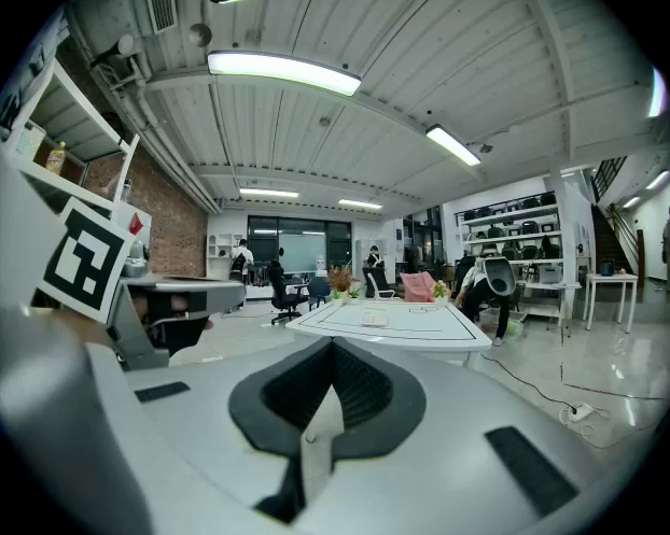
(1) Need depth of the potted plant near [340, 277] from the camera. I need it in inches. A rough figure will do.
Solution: 40
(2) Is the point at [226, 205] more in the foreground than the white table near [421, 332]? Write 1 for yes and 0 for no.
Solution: 0
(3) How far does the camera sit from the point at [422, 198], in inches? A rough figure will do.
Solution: 154
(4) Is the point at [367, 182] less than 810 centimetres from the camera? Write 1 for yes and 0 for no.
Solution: 1
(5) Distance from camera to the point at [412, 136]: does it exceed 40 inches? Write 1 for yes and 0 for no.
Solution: 1
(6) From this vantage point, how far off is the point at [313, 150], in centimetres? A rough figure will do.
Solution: 220
